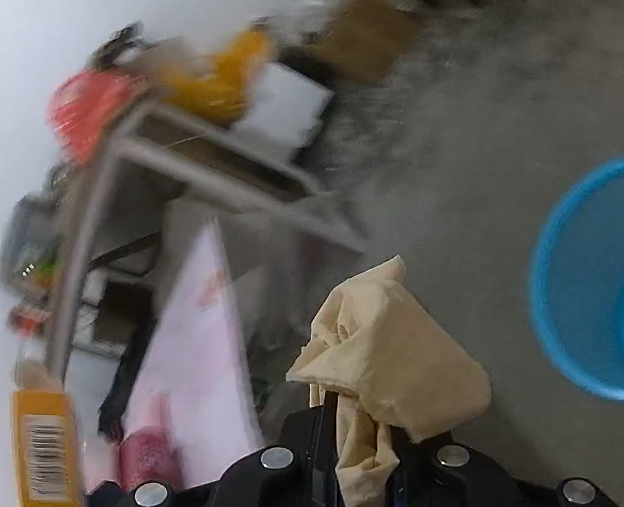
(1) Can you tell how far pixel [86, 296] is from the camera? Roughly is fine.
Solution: 1.8 m
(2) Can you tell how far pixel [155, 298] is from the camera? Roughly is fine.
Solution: 1.5 m
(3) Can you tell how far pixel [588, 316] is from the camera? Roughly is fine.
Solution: 0.4 m
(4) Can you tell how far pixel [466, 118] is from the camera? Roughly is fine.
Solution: 0.9 m
